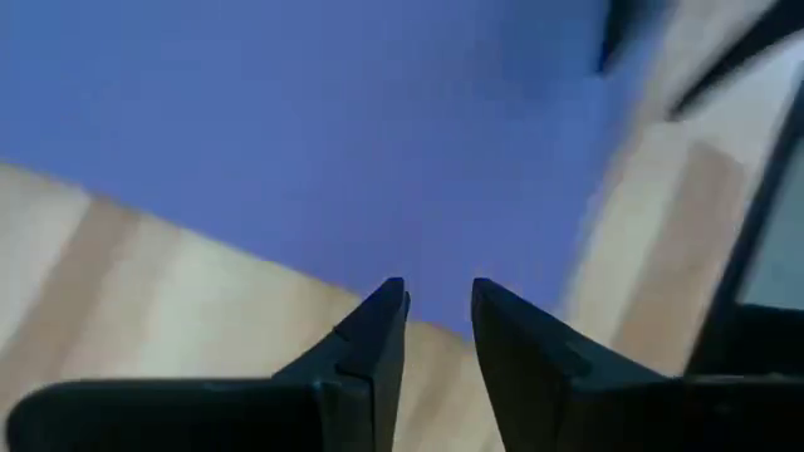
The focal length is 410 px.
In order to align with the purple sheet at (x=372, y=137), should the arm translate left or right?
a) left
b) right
a
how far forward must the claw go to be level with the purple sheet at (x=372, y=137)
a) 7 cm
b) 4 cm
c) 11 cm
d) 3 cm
c
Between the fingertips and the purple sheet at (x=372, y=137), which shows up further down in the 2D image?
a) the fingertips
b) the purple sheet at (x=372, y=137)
a
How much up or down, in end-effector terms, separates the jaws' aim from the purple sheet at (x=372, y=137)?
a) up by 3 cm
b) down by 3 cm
a
